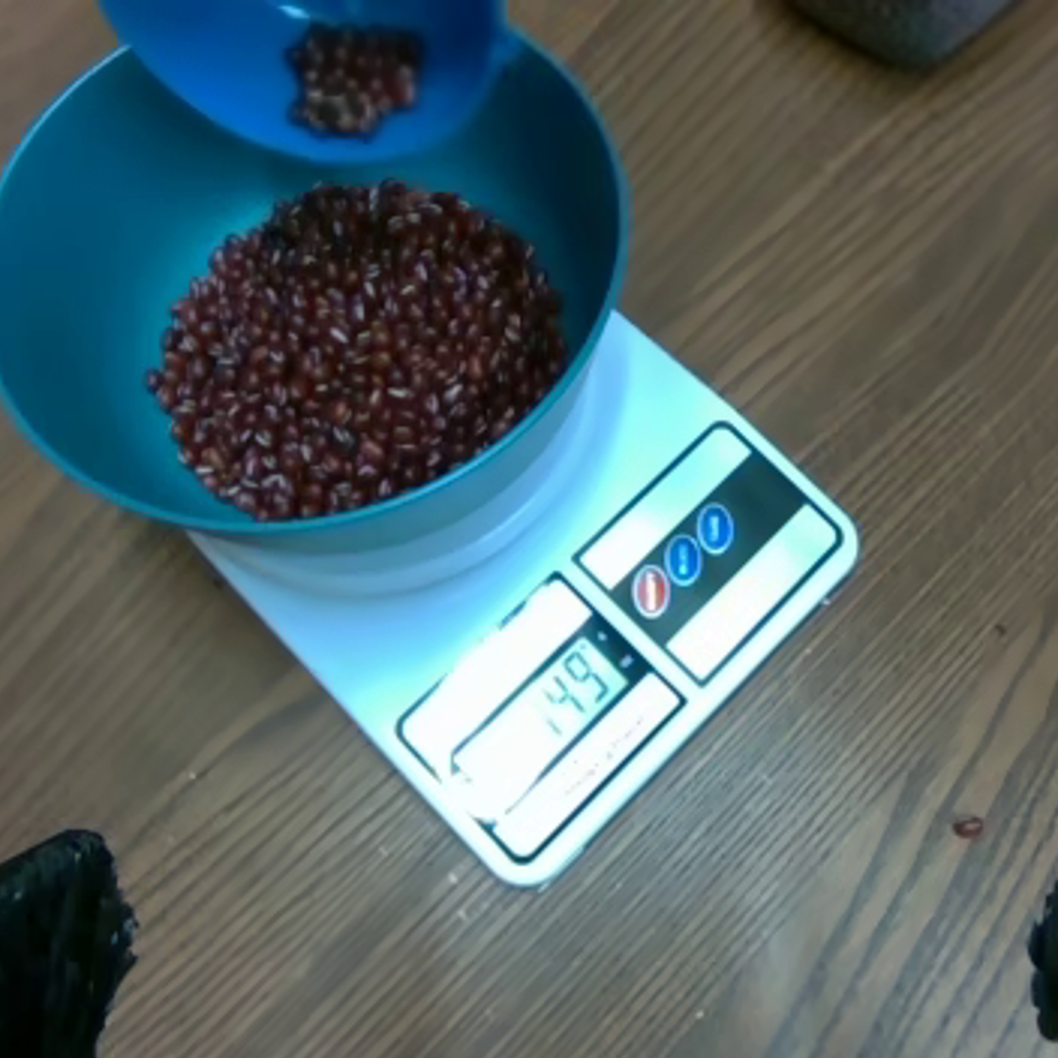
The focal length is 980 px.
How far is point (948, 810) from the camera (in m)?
0.291
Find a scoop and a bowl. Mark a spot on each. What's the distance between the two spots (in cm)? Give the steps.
Scoop: pixel (323, 70), depth ≈ 28.2 cm
Bowl: pixel (61, 359), depth ≈ 26.5 cm
Gap across the image ≈ 11.0 cm
Depth gap = 28.2 - 26.5 = 1.7 cm
Distance = √(gap across the image² + depth gap²) = √(11.0² + 1.7²) = 11.1 cm
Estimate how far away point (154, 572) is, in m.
0.325
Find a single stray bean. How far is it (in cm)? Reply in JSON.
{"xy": [963, 825], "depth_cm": 29.0}
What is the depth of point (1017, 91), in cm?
38.7
